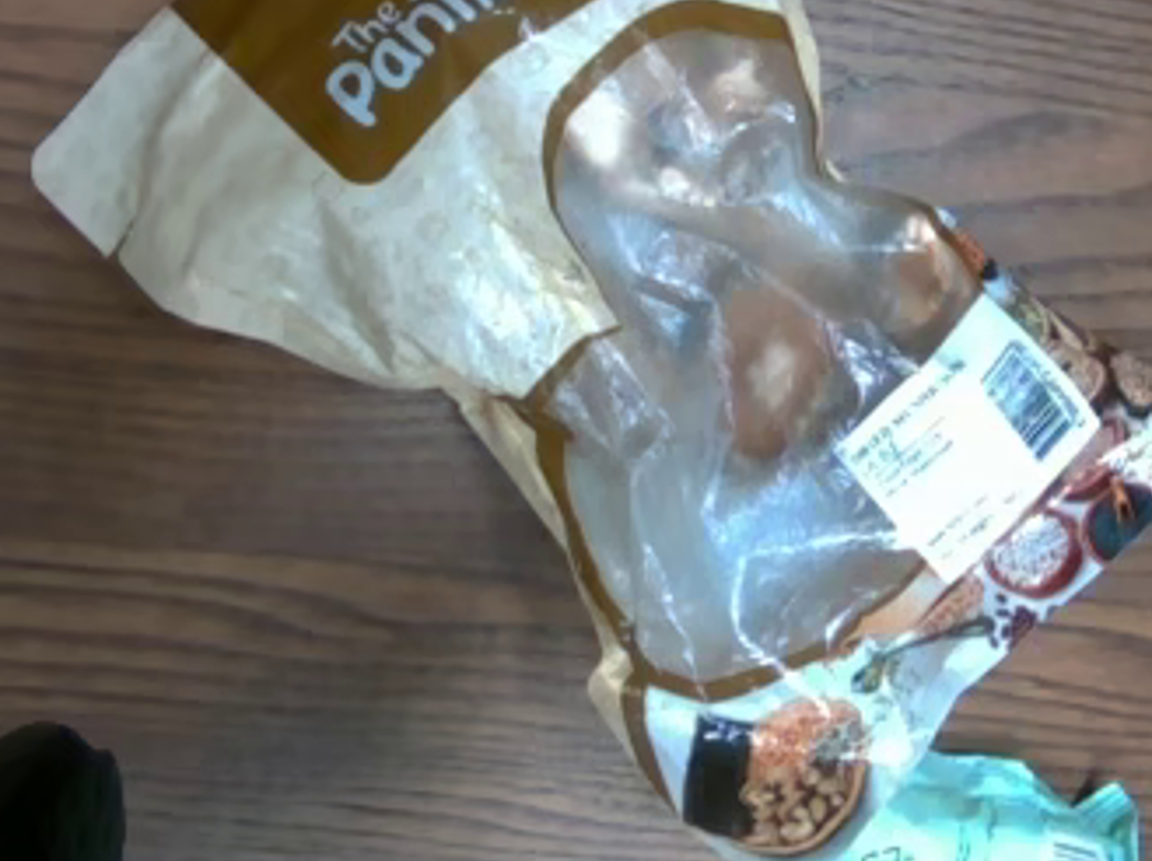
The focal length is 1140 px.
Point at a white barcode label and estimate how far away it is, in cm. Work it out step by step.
Position in the image: (964, 446)
Edges: (891, 520), (1049, 357)
Span in the image = √((1049 − 891)² + (520 − 357)²) = 227 px
Real span ≈ 4.8 cm
Distance from the camera = focal length × real span ÷ span in the image = 1140 × 4.8 ÷ 227 = 24.1 cm
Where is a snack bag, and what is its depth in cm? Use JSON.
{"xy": [432, 159], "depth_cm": 19.9}
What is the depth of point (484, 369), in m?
0.205
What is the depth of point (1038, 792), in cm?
27.2
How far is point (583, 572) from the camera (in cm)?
22.4
